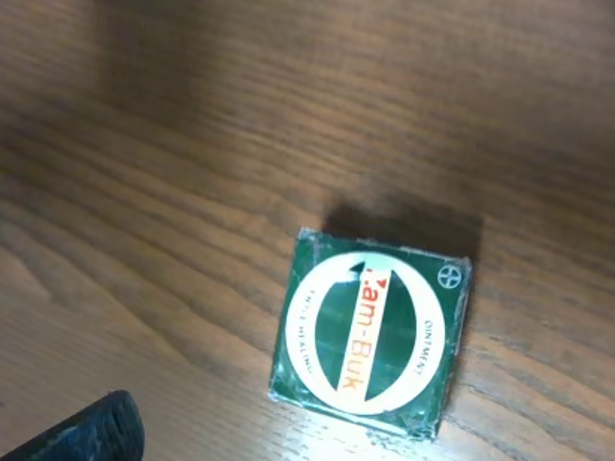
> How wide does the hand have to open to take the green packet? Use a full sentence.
The green packet is roughly 6.2 centimetres across.
